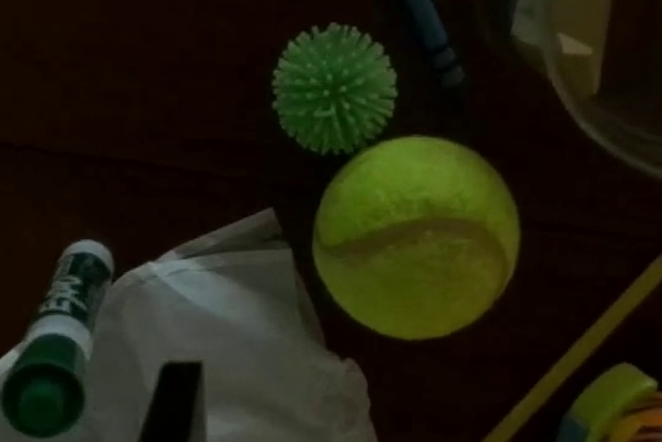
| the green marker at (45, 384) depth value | 19.5 cm. |
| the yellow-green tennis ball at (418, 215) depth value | 25.7 cm. |
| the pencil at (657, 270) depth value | 33.1 cm. |
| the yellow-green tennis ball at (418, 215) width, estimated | 6.2 cm. |
